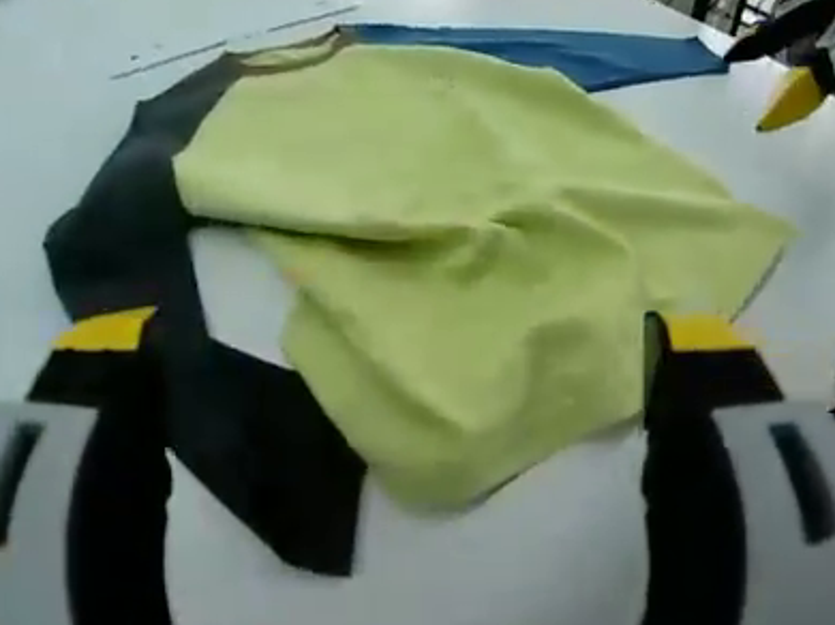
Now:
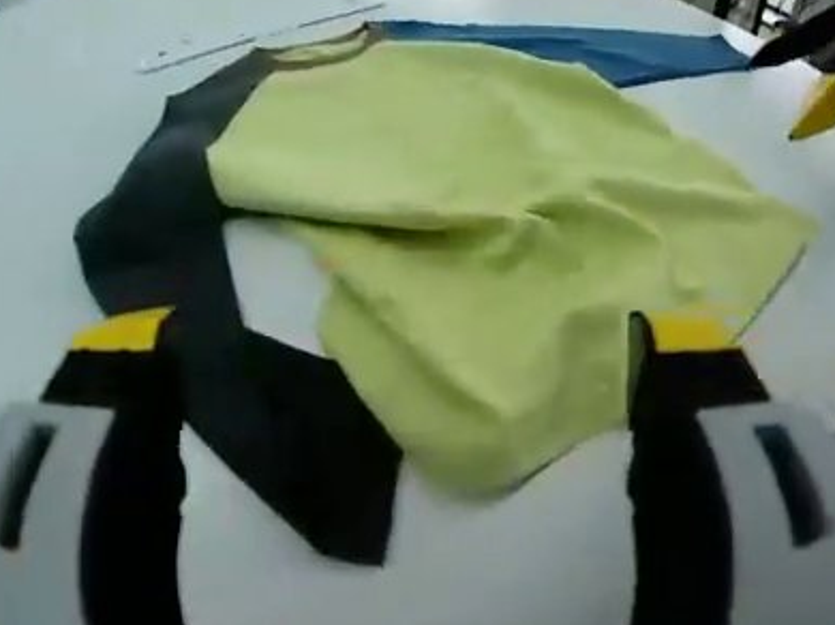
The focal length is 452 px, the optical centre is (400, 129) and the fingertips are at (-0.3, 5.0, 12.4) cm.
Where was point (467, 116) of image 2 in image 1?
[435, 123]
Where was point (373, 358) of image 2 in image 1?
[336, 372]
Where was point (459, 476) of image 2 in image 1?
[422, 490]
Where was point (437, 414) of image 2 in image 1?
[400, 430]
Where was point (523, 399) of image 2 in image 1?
[487, 414]
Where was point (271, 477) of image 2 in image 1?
[240, 490]
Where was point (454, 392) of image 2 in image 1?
[417, 408]
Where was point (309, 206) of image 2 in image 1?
[274, 216]
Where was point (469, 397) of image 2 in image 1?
[432, 413]
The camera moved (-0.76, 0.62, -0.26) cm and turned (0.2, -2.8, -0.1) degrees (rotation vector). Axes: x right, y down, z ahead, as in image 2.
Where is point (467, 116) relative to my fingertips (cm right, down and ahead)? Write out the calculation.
Match in image 1: (435, 123)
Lens distortion: small
Without the rotation = (435, 123) rotated by (-0.2, 2.8, 0.1) degrees = (457, 125)
Disparity in x = 457 - 467 = -10 px
Pixels from centre = 457 - 400 = 57 px
Depth = (focal length · move right - pixels from centre · move ahead) / disparity = (452 · (-0.76) - 57 · (-0.26)) / (-10) = (-343.52 - (-14.82)) / (-10) = -328.7 / (-10) = 32.9 cm
Right of the camera = (x - centre x) · depth / focal length = (467 - 400) · 32.9 / 452 = 4.9 cm
Down from the camera = (y - centre y) · depth / focal length = (116 - 129) · 32.9 / 452 = -0.9 cm
Offset = (right, down, depth) - fingertips = (4.9, -0.9, 32.9) - (-0.3, 5.0, 12.4) = (5.2, -5.9, 20.5) cm
Would the fingertips close on that exact spot? no
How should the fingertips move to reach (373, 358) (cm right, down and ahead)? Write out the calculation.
Match in image 1: (336, 372)
Lens distortion: too large to triangulate
Estimated depth ≈ 17.7 cm
Right of the camera ≈ -1.2 cm
Down from the camera ≈ 9.9 cm
Offset = (right, down, depth) - fingertips = (-1.2, 9.9, 17.7) - (-0.3, 5.0, 12.4) = (-0.9, 4.9, 5.3) cm
Would the fingertips close on that exact spot? no
